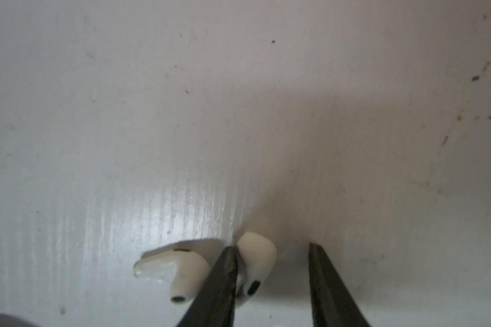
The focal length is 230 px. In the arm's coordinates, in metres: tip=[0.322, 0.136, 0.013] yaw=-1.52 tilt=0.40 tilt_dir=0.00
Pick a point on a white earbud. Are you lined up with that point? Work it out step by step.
White earbud: at (256, 249)
Where the gripper would land: (271, 258)
Offset right in the picture ≈ -0.006 m
Offset up in the picture ≈ 0.004 m
Picture right, in the arm's axes = (cos(yaw), sin(yaw)) = (cos(-1.52), sin(-1.52)) = (0.051, -0.999)
Picture up, in the arm's axes = (-sin(yaw), cos(yaw)) = (0.999, 0.051)
Move = offset right * picture right + offset up * picture up = -0.006 * (0.051, -0.999) + 0.004 * (0.999, 0.051) = (0.004, 0.006) m
Goal = tip + move = (0.322, 0.136) + (0.004, 0.006) = (0.326, 0.142) m
Distance to move = sqrt(0.004^2 + 0.006^2) = 0.007 m
Lined up (within 0.02 m)? 0.007 < 0.02, so yes
